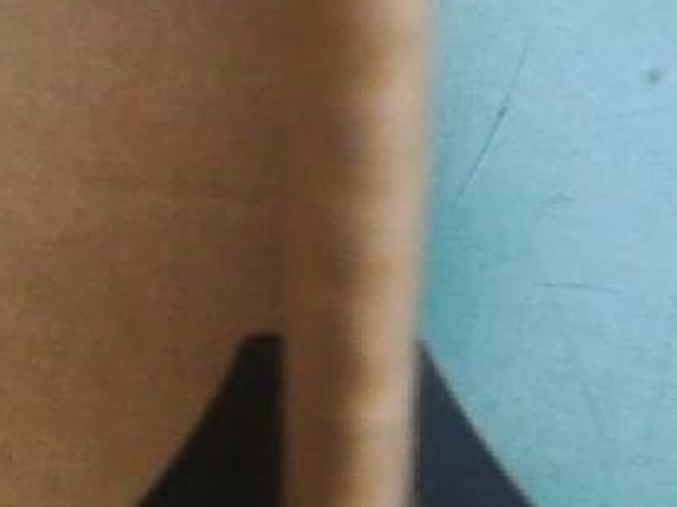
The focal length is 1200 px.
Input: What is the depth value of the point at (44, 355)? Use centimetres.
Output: It's 17.5 cm away.
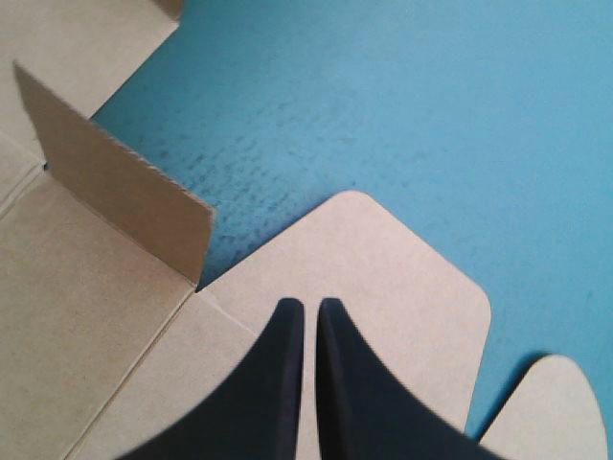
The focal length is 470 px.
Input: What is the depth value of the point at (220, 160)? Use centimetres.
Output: It's 26.0 cm away.
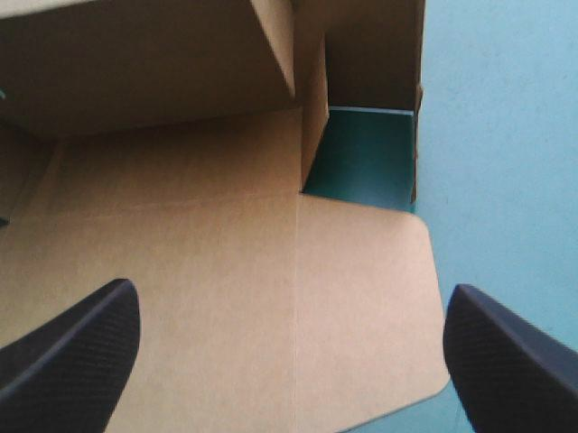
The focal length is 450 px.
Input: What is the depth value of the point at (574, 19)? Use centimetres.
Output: It's 40.9 cm away.
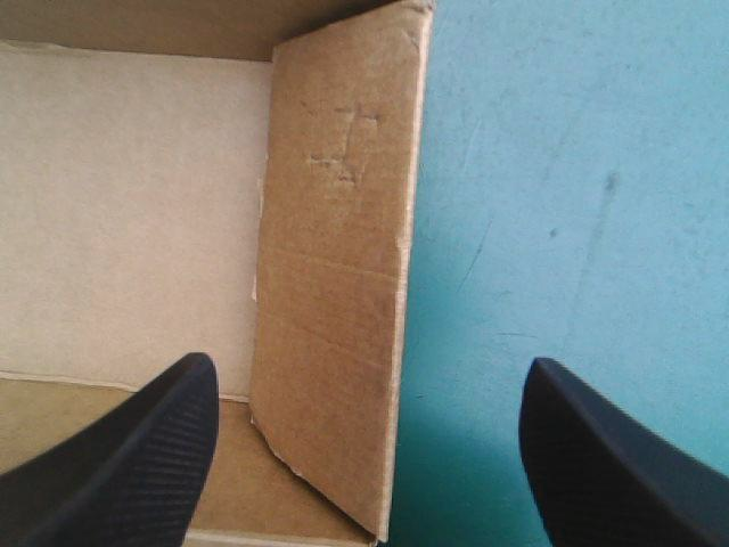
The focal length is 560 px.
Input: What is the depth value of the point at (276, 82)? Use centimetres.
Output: It's 25.8 cm away.
